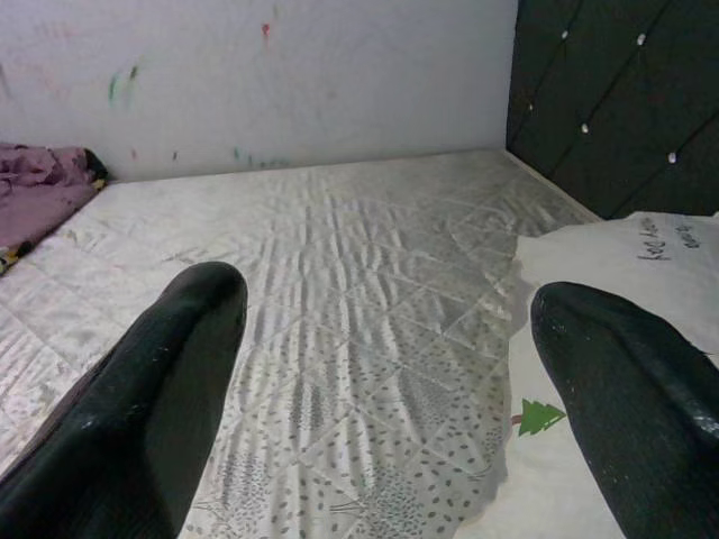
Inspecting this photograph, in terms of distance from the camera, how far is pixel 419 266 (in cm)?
86.7

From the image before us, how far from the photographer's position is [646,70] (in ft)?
2.659

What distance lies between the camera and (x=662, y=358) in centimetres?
6.7

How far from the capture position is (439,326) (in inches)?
27.97

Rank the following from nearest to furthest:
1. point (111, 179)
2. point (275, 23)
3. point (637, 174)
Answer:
point (637, 174) → point (275, 23) → point (111, 179)

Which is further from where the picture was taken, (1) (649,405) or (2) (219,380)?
(2) (219,380)

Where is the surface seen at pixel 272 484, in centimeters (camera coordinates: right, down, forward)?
(-9.4, 23.3, 48.9)

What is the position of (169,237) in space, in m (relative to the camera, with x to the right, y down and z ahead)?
(-0.435, -0.070, 1.037)

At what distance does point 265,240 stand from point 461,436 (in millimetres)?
616

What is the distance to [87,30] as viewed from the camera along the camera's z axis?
48.06 inches

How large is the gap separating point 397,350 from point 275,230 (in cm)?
48.5

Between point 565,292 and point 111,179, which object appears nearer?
point 565,292

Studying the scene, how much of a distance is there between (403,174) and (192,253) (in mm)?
626

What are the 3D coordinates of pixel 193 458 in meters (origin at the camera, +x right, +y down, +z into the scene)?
(-0.029, 0.033, 0.079)

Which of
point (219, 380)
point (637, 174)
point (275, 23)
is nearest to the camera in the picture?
point (219, 380)

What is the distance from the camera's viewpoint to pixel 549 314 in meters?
0.098

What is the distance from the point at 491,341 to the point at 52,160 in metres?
1.289

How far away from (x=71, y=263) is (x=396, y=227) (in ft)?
2.284

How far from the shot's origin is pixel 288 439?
538mm

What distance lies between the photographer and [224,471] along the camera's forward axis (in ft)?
1.665

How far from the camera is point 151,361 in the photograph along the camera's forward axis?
0.066 metres

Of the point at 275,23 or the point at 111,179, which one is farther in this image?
the point at 111,179

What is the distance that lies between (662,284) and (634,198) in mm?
469
